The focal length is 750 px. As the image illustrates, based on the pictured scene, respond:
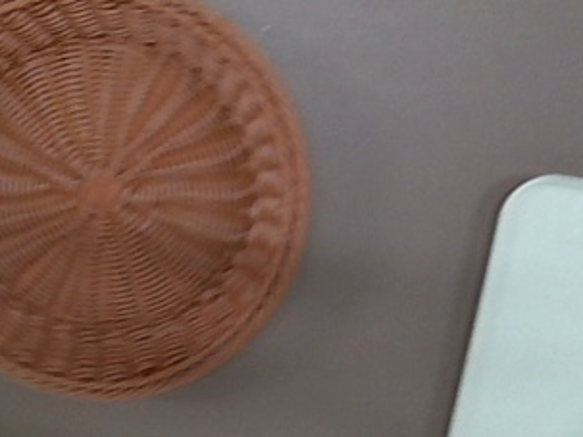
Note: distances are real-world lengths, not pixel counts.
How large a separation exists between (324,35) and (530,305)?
10.07 inches

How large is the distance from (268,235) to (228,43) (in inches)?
5.25

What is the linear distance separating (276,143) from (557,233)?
0.229 metres

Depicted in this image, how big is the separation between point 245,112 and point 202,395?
227 millimetres

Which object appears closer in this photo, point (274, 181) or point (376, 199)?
point (274, 181)

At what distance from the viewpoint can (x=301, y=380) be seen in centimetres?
59.1

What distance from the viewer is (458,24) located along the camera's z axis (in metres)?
0.557

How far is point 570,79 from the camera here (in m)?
0.569

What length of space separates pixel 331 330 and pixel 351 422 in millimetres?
79

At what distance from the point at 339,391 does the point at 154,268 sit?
0.177 m

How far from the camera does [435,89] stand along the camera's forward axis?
0.563 metres

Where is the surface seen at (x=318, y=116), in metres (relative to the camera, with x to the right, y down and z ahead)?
(0.018, -0.074, 0.559)

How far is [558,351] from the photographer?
0.600 m

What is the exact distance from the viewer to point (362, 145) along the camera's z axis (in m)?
0.565

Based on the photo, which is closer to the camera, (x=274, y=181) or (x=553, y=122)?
(x=274, y=181)

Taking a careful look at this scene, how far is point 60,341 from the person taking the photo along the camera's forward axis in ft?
1.781

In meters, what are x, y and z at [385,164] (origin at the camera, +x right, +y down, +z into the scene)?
(0.067, -0.039, 0.568)

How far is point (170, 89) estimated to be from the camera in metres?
0.533

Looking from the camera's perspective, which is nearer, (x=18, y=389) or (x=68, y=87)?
(x=68, y=87)

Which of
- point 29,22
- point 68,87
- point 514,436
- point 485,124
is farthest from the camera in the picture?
point 514,436

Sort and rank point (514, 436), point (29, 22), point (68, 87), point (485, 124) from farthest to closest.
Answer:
point (514, 436) > point (485, 124) > point (68, 87) > point (29, 22)

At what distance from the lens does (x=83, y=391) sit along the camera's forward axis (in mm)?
519

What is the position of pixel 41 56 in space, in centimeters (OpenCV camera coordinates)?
(-17.8, -11.5, 52.1)
